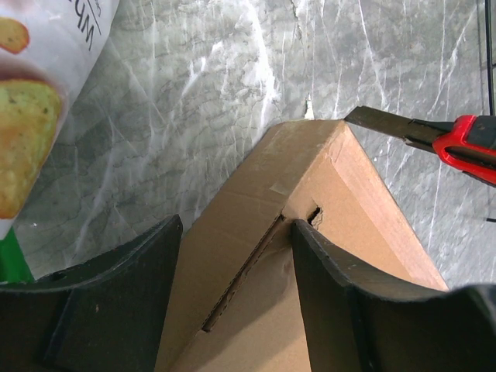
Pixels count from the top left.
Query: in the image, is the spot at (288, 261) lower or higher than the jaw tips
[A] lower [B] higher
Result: A
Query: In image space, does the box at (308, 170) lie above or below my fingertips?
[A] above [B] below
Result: A
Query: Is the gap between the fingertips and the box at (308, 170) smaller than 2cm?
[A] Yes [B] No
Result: B
